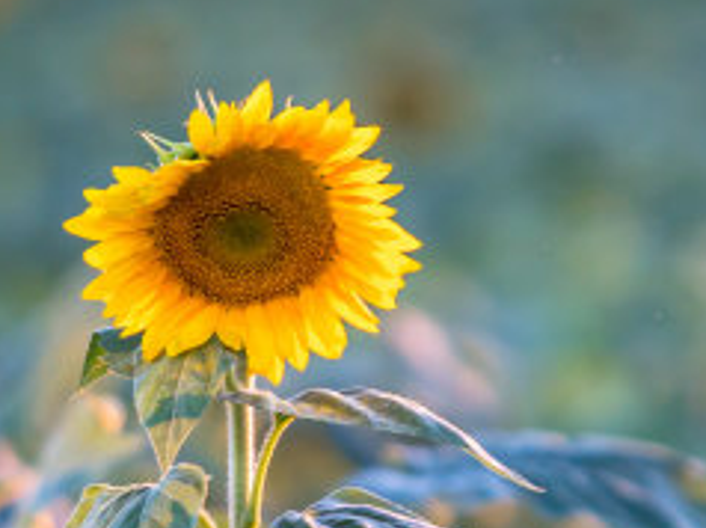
is the sunflower center disc @ column 247, row 226 thinner than 0.1 metres across
Answer yes or no.
Yes
What's the spatial distance between the sunflower center disc @ column 247, row 226 and the sunflower @ column 250, row 235 in meters?
Approximately 0.005 metres.
Would you mind estimating how wide the sunflower @ column 250, row 235 is in meters?
I'd estimate 0.144 metres.
